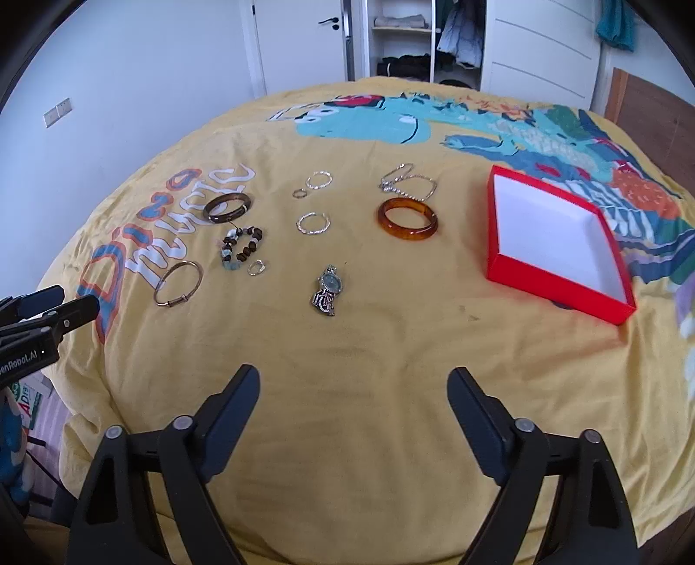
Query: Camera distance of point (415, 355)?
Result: 21 cm
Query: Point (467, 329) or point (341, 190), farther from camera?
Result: point (341, 190)
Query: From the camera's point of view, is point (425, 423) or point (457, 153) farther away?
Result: point (457, 153)
